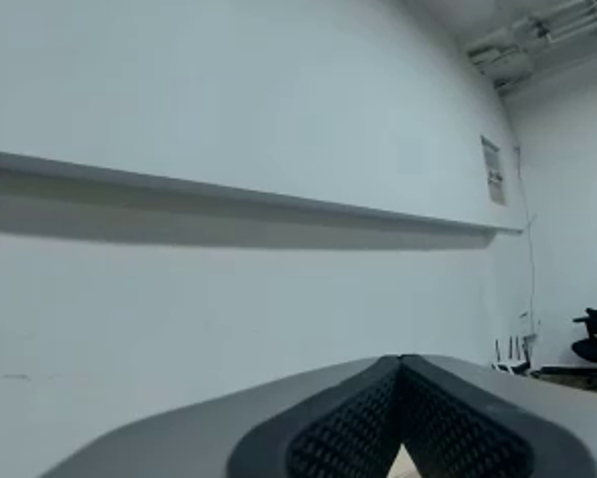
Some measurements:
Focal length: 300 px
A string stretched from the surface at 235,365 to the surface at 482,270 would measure 1.89 meters.
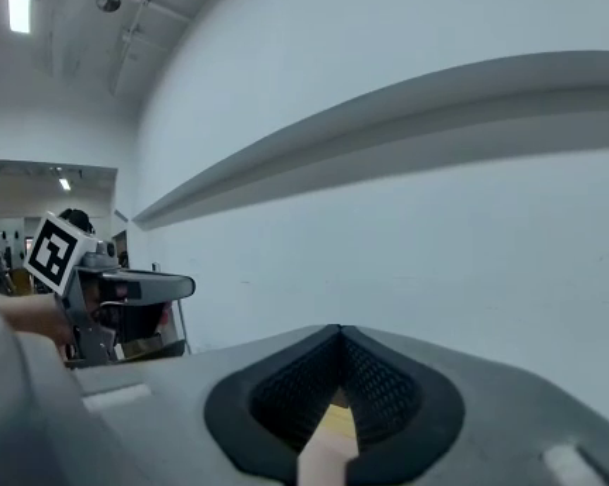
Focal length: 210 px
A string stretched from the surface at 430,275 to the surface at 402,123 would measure 0.40 meters.
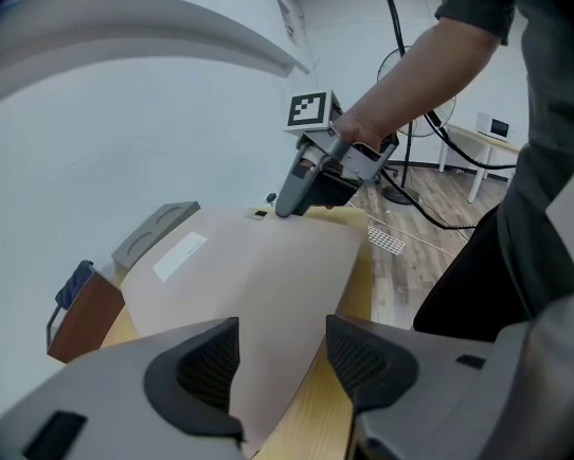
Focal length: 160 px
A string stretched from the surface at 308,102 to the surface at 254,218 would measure 0.19 meters.
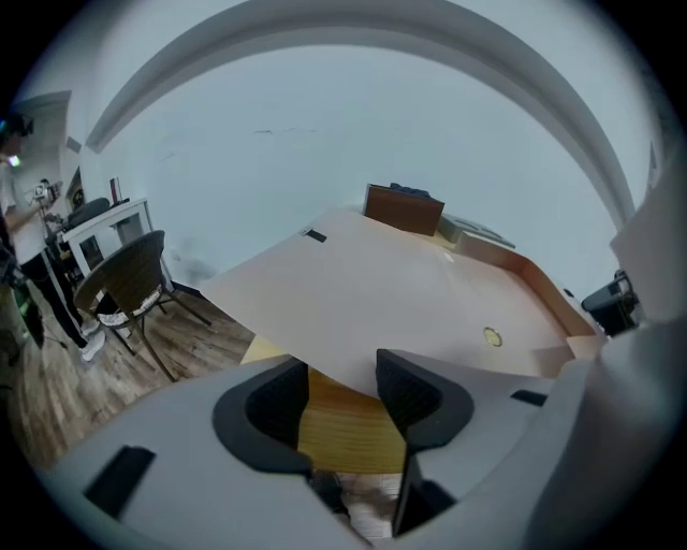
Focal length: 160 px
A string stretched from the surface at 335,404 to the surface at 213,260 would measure 1.04 meters.
